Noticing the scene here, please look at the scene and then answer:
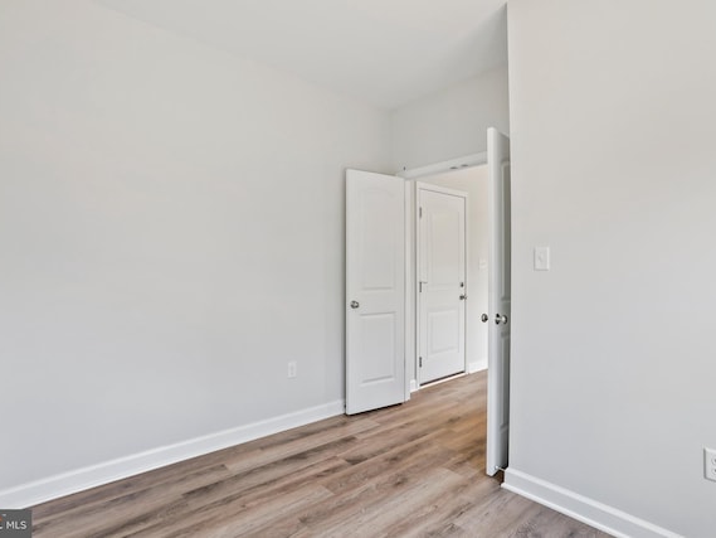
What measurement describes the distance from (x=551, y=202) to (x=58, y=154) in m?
2.59

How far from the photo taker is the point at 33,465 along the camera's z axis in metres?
2.05

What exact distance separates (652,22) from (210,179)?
2.46 m

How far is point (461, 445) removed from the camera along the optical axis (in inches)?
110

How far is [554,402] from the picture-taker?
2.10m

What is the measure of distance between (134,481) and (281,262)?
1.62 meters

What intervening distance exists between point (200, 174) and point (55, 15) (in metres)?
1.05

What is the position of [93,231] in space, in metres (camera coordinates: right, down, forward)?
(-1.47, -0.21, 2.22)

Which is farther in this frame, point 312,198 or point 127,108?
point 312,198

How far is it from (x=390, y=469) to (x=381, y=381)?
44.1 inches

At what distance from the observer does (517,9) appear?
7.38ft

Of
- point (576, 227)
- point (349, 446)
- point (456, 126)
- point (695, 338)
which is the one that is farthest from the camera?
point (456, 126)

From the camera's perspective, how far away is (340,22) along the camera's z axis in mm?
2443

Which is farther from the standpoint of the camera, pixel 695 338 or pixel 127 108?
pixel 127 108

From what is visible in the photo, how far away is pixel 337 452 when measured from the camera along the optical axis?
2658mm

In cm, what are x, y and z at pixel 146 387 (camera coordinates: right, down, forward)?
(-127, 71, 241)

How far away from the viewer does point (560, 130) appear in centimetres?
208

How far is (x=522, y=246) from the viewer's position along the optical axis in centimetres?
222

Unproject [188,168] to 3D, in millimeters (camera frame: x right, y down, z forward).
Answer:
(-1087, -644, 2571)

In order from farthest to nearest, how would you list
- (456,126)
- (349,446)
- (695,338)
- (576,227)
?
(456,126) > (349,446) > (576,227) > (695,338)

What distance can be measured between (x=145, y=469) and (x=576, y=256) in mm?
2673

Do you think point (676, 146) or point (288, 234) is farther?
point (288, 234)

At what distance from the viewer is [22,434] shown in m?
2.01
